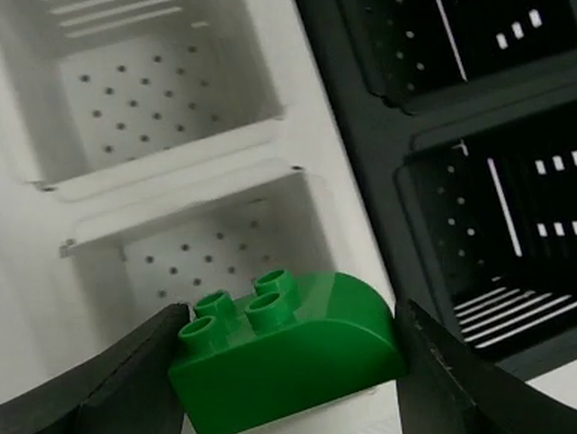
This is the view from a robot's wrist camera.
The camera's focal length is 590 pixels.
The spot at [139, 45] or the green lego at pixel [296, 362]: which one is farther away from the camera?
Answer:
The spot at [139, 45].
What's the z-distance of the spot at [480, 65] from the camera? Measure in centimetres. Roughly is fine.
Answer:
About 29 cm.
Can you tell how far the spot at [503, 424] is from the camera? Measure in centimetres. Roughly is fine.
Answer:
About 7 cm.
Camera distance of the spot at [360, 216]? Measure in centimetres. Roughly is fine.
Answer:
About 19 cm.
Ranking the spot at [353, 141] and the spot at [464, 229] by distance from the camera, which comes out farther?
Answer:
The spot at [464, 229].
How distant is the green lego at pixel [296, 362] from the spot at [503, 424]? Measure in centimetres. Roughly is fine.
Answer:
About 6 cm.
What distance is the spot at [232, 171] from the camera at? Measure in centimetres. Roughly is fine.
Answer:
About 18 cm.
